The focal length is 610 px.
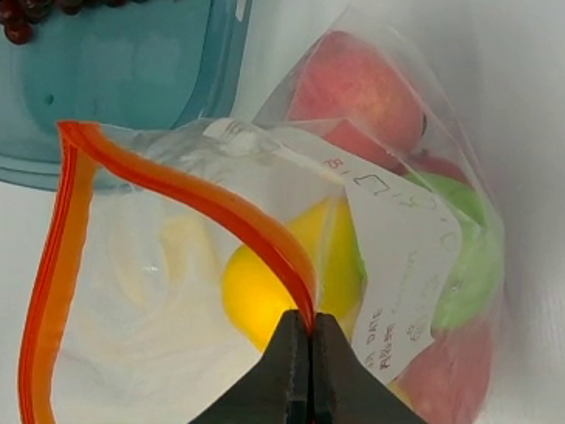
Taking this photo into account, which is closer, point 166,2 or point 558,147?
point 558,147

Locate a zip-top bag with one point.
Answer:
(404, 257)

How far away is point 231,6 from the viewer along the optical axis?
35.4cm

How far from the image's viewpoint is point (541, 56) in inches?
14.47

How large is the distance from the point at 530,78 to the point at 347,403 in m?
0.335

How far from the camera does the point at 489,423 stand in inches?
14.27

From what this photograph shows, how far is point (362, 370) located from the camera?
0.334 feet

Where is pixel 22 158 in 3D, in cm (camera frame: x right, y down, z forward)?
(-16.8, -3.4, 40.4)

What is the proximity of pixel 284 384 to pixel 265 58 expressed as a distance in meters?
0.362

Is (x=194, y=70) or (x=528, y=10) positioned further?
(x=194, y=70)

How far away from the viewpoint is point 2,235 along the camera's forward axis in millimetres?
501

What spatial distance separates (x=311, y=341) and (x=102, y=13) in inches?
16.68

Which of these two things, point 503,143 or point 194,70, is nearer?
point 503,143

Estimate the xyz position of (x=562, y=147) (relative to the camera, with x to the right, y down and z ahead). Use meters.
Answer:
(0.170, -0.039, 0.360)

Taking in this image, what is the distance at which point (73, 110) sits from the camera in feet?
1.587

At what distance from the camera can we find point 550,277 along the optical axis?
14.04 inches

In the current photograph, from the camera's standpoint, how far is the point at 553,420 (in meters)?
0.350

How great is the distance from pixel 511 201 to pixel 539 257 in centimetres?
3.8
